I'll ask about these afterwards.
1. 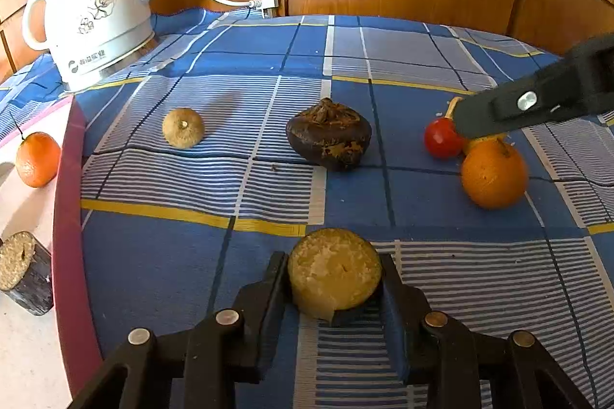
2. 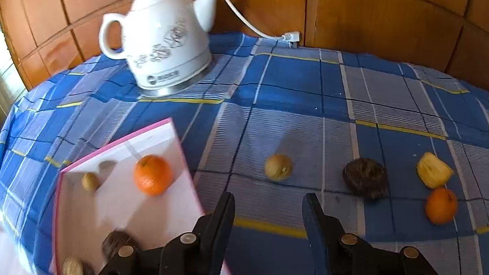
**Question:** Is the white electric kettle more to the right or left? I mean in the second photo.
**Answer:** left

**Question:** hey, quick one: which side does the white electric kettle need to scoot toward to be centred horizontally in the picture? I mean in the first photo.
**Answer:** right

